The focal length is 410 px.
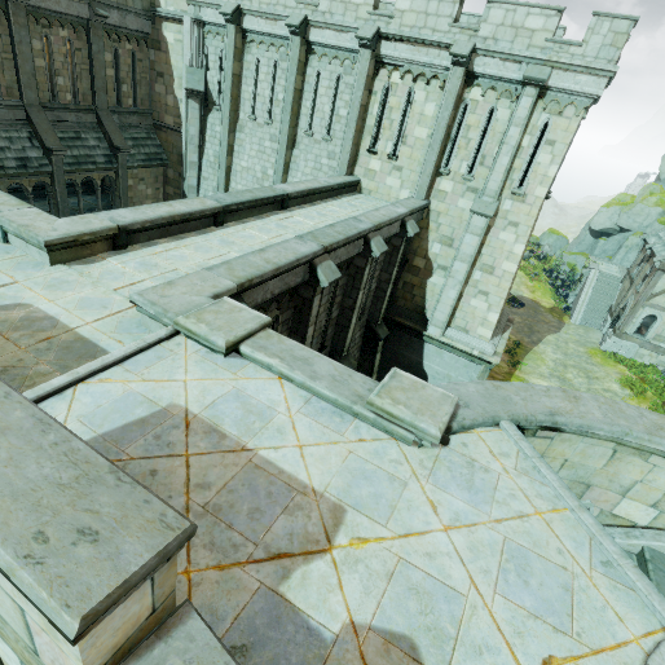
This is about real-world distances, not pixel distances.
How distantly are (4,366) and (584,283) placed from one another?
144 ft

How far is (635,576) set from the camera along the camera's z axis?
4119 mm

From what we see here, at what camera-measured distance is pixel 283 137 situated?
18.7 meters

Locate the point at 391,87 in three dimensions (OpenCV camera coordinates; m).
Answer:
(2.29, -9.63, 16.37)

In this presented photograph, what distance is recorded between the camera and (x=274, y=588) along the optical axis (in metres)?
3.39

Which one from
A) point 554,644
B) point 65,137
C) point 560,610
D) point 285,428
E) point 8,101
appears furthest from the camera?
point 65,137

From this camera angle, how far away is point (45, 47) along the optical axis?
16.9 metres

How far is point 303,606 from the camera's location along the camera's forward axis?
332 centimetres

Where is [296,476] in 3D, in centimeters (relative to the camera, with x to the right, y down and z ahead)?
(-38, 153, 438)

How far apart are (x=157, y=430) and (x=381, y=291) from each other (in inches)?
508

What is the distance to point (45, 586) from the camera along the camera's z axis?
5.57 ft

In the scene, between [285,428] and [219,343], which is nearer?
[285,428]

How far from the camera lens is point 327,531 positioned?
3923 mm

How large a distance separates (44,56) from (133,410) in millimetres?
19704

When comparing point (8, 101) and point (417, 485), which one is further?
point (8, 101)

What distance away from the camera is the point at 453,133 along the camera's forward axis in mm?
15982

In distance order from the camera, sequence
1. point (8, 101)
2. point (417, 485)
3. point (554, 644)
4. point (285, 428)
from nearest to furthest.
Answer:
point (554, 644) < point (417, 485) < point (285, 428) < point (8, 101)

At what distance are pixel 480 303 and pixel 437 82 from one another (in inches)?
341

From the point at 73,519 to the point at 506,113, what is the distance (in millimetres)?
17337

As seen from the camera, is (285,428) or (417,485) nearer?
(417,485)

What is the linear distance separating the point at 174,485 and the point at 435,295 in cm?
1595

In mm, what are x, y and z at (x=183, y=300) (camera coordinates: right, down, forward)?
(-2374, -499, 6489)

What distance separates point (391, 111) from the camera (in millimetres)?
16749
